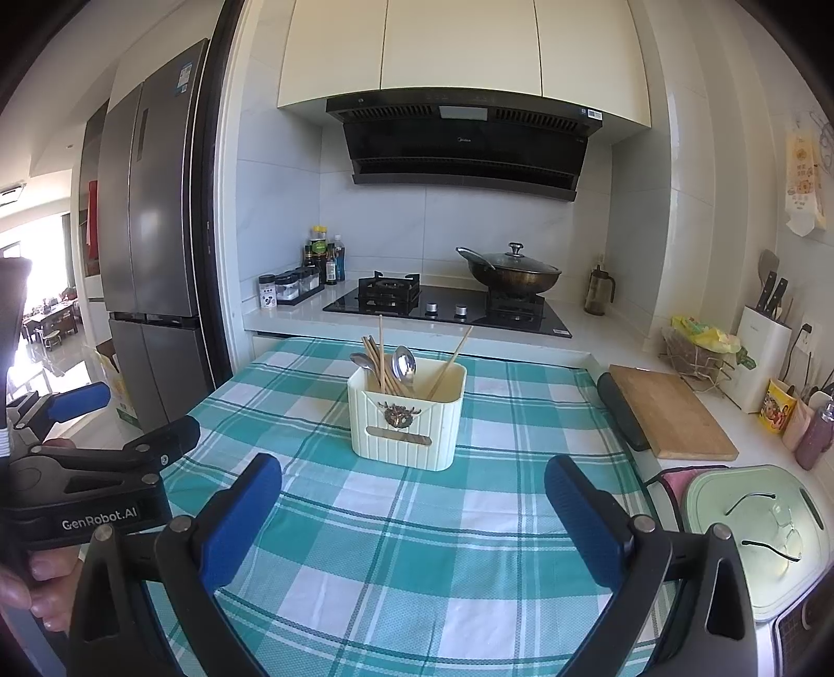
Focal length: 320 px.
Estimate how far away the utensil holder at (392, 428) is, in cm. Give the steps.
True size ≈ 15.5 cm
Opposite edges: (350, 416), (460, 416)
Size in the image = 460 - 350 = 110 px
Distance = focal length · true size / size in the image = 320 · 15.5 / 110 = 45.1 cm
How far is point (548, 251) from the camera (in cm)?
117.7
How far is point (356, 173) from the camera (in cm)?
110.3
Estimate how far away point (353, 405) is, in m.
0.442
